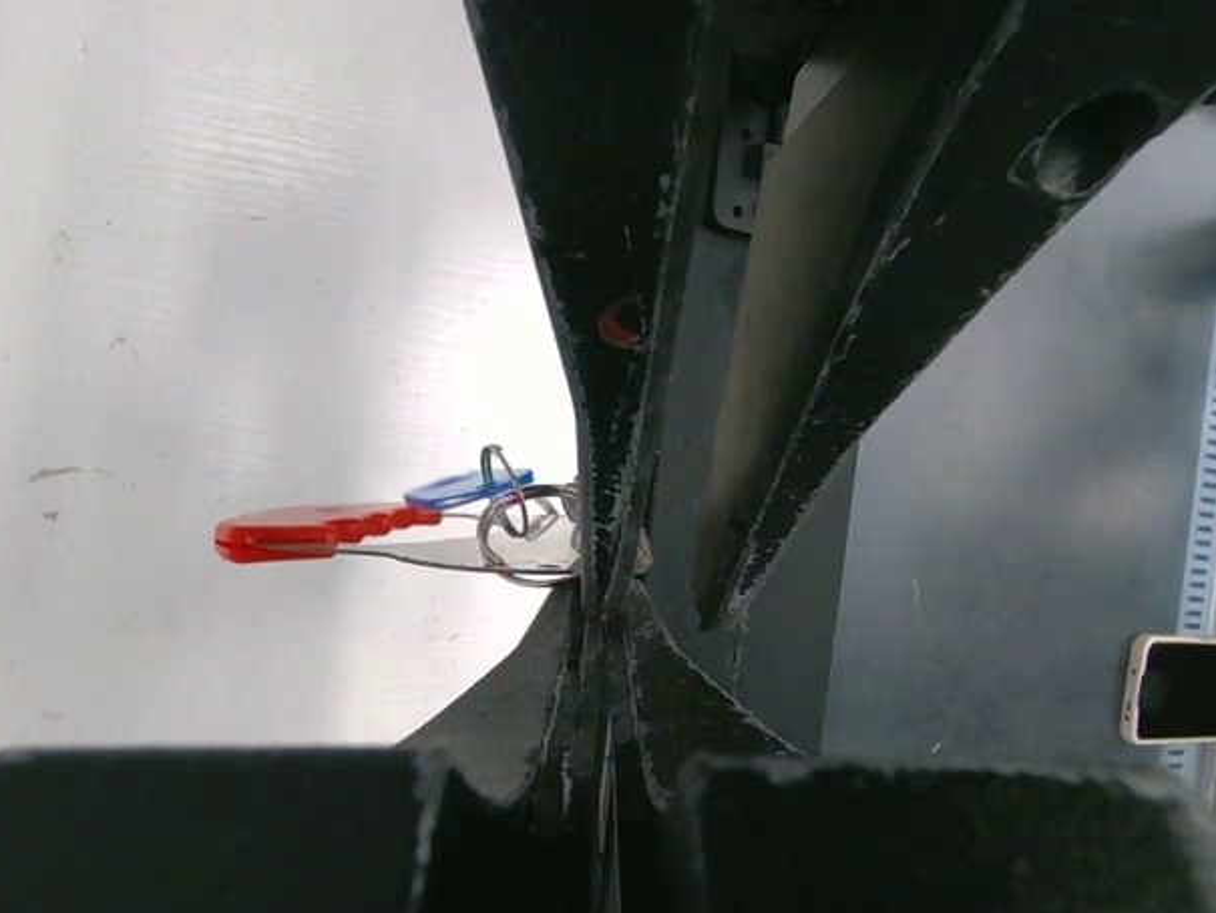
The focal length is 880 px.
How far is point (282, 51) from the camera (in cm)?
35.6
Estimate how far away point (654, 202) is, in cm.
7.3
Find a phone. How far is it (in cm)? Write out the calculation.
Pixel: (1198, 674)
Edge pixels: (1196, 638), (1196, 741)
Span in the image = 741 − 638 = 103 px
True span ≈ 7.9 cm
Distance = focal length × true span ÷ span in the image = 880 × 7.9 ÷ 103 = 67.5 cm
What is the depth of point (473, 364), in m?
0.400
